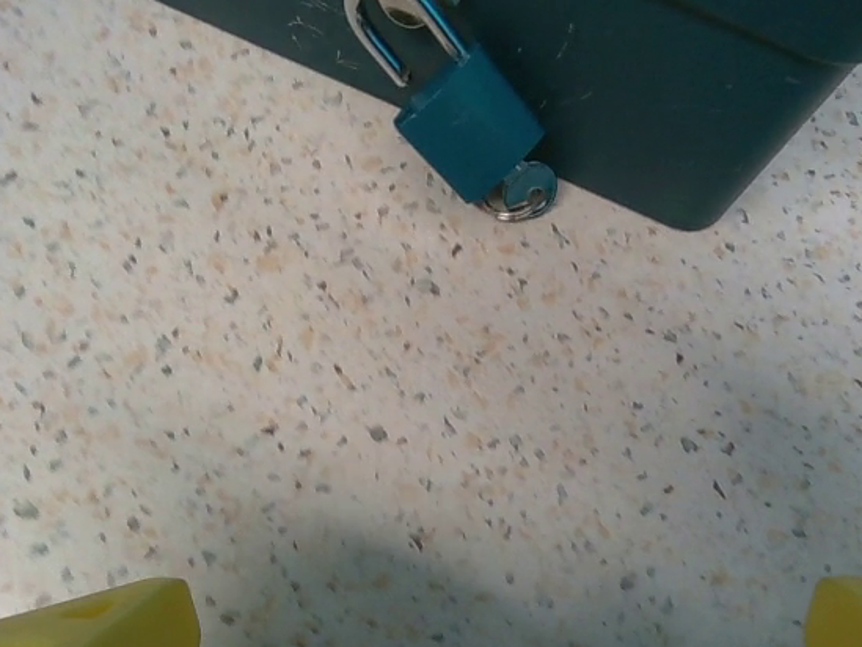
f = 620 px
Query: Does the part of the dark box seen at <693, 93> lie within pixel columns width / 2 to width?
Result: yes
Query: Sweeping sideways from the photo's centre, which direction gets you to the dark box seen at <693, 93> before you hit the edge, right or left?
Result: right
